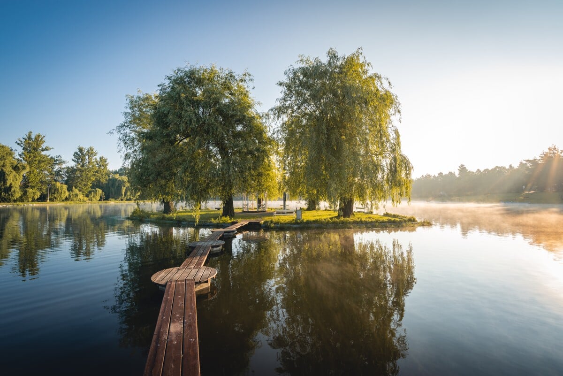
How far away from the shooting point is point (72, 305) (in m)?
6.88

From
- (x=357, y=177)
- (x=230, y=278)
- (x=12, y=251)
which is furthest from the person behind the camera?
(x=357, y=177)

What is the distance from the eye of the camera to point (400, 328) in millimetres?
5441

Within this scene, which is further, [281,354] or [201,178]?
[201,178]

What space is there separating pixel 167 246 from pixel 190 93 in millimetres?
12547

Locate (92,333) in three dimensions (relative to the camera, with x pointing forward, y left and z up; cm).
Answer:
(544, 408, -314)

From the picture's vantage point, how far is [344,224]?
67.5 feet

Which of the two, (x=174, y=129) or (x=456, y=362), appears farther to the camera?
(x=174, y=129)

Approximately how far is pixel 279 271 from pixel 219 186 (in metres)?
13.0

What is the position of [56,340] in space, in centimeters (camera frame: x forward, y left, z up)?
(520, 465, -314)

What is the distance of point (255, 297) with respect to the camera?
7.04 metres

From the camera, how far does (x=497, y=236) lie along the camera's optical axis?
1636 centimetres

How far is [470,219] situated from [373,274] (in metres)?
25.4

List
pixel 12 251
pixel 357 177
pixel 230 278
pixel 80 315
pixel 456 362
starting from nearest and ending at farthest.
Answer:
1. pixel 456 362
2. pixel 80 315
3. pixel 230 278
4. pixel 12 251
5. pixel 357 177

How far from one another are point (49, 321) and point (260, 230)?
15.0m

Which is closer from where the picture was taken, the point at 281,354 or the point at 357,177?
the point at 281,354

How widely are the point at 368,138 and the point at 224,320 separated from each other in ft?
56.8

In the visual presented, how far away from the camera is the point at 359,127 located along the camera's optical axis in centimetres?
1938

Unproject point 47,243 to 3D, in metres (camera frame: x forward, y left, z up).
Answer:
(15.09, 14.00, -3.34)

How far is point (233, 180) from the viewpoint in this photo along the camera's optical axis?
66.1ft

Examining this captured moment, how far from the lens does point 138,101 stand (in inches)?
1166

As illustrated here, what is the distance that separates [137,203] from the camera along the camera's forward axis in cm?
2841

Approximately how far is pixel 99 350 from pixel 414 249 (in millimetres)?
13071
